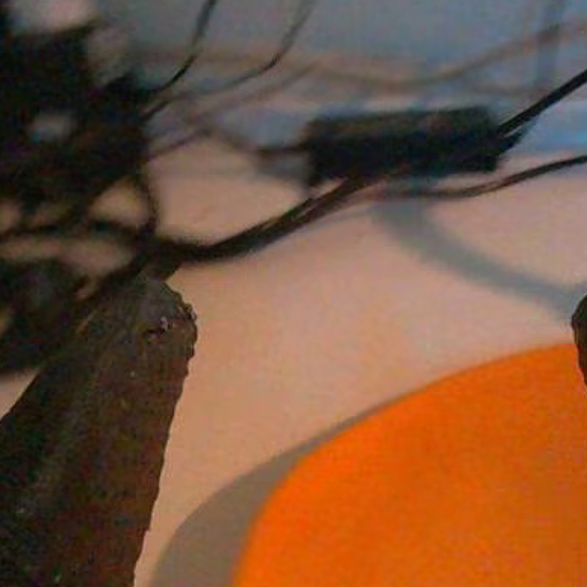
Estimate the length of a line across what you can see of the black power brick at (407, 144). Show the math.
Physical size ≈ 14.2 cm
Opposite edges: (298, 151), (514, 138)
Size in pixels = √((514 − 298)² + (151 − 138)²) = 216 px
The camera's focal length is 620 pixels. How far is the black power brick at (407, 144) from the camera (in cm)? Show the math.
Depth = focal length × physical size / size in pixels = 620 × 14.2 / 216 = 40.8 cm
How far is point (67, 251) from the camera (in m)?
0.34
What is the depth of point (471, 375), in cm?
24.3
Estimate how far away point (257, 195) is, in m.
0.40
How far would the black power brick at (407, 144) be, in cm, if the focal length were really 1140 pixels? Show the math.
Depth = focal length × physical size / size in pixels = 1140 × 14.2 / 216 = 74.9 cm
